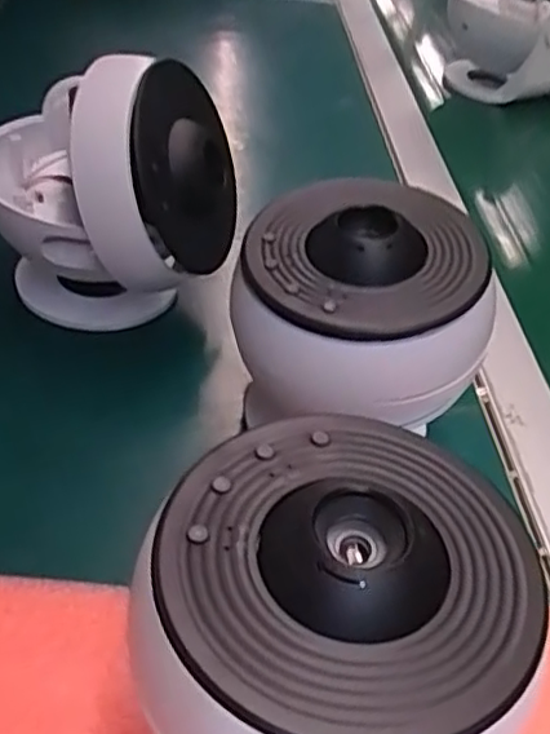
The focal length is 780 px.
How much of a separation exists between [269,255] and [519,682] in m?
0.20

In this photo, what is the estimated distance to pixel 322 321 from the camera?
0.990 feet

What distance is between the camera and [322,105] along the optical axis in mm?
996

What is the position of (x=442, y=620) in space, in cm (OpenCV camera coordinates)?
(4.2, 6.4, 19.2)

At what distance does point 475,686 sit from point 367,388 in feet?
0.49

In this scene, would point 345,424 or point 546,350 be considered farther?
point 546,350

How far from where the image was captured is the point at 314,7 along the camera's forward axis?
911 mm

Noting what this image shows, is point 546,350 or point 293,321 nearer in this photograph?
point 293,321

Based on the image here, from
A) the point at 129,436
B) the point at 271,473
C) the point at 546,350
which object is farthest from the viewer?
the point at 546,350

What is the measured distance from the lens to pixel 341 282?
12.43 inches

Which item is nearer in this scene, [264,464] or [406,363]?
[264,464]

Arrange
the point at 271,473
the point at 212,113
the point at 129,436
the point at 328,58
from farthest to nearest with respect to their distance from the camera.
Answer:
1. the point at 328,58
2. the point at 129,436
3. the point at 212,113
4. the point at 271,473

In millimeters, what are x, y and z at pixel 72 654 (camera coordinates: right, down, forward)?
(-75, 107, 288)

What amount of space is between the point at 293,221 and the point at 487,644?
8.16 inches

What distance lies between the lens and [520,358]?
1.431ft

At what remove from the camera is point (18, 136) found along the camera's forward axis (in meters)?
0.44

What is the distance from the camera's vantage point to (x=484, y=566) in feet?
0.67

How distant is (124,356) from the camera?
0.45 metres

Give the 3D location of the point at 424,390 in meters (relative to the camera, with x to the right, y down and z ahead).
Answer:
(0.061, 0.010, 0.319)

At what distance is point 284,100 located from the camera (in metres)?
1.00

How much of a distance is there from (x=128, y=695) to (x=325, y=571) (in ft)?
0.42

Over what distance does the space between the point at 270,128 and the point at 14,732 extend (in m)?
0.89

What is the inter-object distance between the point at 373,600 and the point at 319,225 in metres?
0.19
